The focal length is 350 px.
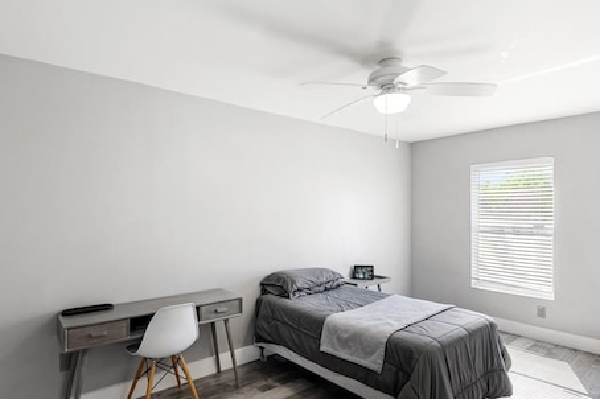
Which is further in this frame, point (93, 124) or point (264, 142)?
point (264, 142)

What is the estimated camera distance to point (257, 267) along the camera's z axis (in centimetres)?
360

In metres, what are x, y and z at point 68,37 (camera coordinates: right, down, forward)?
(-1.41, -0.98, 2.27)

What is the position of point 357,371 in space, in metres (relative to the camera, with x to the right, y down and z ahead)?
(0.41, 1.22, 2.39)

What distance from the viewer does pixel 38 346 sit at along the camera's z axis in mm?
2489

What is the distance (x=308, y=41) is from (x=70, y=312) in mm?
2469

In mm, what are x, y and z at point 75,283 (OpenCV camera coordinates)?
(-1654, 629, 2660)

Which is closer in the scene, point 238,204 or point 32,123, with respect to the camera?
point 32,123

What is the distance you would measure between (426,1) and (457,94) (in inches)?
30.3

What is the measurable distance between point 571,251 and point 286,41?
3.68 metres

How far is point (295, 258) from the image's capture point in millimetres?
3878

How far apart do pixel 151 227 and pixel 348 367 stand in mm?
1955

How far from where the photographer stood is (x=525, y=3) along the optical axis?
1.77m

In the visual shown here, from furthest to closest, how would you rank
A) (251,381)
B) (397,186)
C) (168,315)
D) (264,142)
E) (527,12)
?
(397,186), (264,142), (251,381), (168,315), (527,12)

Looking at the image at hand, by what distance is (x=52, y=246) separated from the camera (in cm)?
259

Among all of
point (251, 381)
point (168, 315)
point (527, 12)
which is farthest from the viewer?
point (251, 381)

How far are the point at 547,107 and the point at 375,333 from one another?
288cm

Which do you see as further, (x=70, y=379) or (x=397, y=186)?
(x=397, y=186)

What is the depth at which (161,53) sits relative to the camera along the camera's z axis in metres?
2.46

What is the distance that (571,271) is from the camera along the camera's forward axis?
362 centimetres

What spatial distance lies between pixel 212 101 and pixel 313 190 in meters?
1.46

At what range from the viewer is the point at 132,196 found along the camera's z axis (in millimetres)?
2943

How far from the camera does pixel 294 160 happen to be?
12.9 ft
